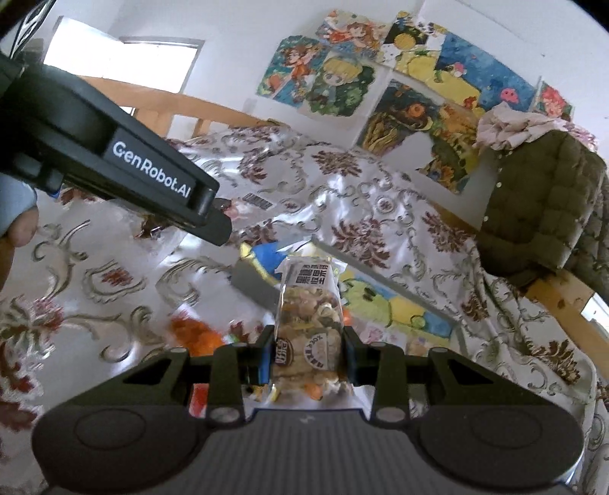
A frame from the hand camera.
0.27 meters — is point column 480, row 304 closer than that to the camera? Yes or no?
No.

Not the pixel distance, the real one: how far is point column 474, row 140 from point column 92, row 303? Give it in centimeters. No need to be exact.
The distance is about 139 centimeters.

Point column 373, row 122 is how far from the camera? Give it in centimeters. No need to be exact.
Approximately 112 centimeters.

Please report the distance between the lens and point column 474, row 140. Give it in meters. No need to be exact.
1.03 meters, roughly.

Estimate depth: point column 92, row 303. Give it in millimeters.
I'd estimate 197 millimeters.

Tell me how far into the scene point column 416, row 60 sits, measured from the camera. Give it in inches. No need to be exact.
That's 38 inches.

